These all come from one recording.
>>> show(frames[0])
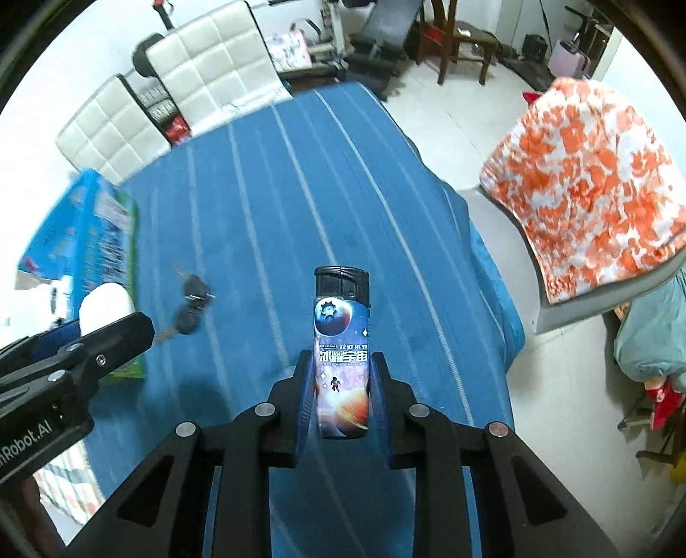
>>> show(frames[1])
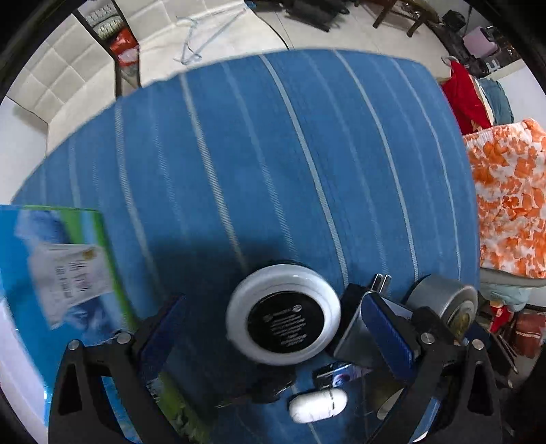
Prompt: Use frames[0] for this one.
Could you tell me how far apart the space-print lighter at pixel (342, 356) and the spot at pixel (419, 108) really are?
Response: 62 inches

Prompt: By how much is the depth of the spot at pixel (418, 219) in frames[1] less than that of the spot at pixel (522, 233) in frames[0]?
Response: 14 inches

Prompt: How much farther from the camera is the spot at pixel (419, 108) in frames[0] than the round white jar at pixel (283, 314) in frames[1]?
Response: 42 inches

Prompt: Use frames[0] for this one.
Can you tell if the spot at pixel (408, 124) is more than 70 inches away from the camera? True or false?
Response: false

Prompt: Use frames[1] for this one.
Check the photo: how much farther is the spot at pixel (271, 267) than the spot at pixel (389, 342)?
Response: 2 inches

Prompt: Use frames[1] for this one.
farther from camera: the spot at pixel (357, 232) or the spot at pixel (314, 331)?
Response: the spot at pixel (357, 232)

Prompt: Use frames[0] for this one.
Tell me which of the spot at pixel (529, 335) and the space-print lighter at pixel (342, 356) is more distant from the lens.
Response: the spot at pixel (529, 335)

